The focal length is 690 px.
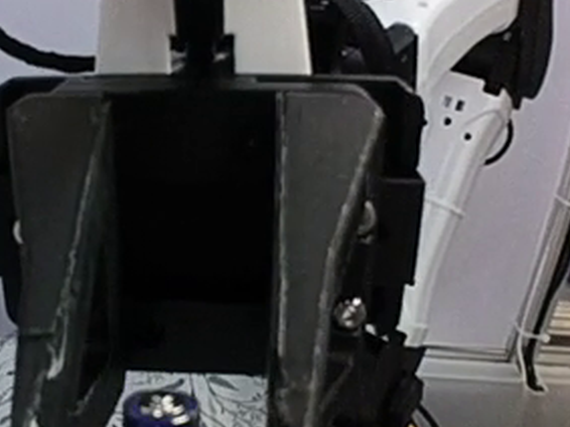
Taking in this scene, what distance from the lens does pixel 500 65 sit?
1.502 ft

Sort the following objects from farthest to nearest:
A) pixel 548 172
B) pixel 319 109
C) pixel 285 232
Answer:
pixel 548 172 > pixel 319 109 > pixel 285 232

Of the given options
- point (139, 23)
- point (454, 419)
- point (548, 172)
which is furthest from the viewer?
point (548, 172)

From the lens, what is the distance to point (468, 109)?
468mm

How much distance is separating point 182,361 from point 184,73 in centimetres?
6.6

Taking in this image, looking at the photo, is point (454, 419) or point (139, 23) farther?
point (454, 419)

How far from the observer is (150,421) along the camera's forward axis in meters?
0.081

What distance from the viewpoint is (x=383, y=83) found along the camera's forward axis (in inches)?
6.08

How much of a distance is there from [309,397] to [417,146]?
0.282ft

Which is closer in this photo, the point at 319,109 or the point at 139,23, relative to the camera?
the point at 319,109

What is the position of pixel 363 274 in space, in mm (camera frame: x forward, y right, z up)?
(152, 18, -14)

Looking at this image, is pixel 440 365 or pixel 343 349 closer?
pixel 343 349

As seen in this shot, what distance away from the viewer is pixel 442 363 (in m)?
0.747

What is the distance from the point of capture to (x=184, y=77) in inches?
5.87

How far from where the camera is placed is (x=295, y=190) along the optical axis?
0.366 ft

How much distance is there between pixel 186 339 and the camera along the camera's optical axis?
0.153 metres

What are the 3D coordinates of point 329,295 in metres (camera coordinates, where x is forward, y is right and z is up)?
(0.096, 0.006, -0.011)

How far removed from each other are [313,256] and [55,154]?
0.049 m

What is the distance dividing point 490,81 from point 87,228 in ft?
1.345

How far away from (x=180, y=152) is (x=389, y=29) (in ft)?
0.631

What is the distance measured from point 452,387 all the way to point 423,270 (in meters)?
0.290

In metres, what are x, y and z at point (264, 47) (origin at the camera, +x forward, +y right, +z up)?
(0.156, -0.004, 0.038)

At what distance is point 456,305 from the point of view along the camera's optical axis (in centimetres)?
75.3
